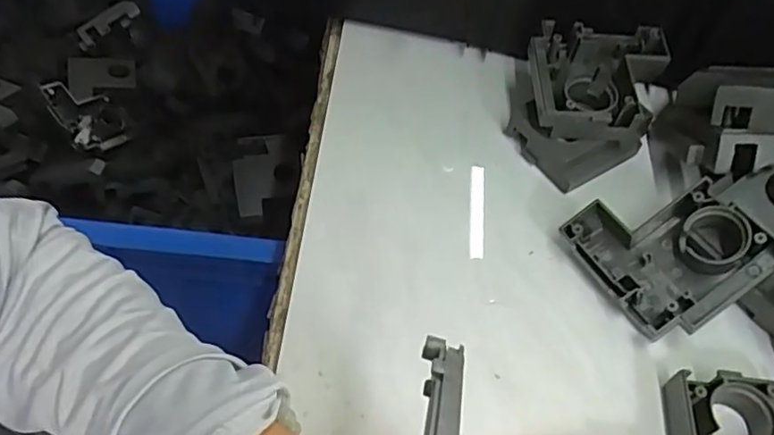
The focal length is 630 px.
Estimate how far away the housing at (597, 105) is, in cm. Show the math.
Edges: (575, 22), (575, 189)
Physical span ≈ 10.1 cm
Span in the image = 189 - 22 = 167 px
Depth = focal length * physical span / span in the image = 630 * 10.1 / 167 = 38.1 cm
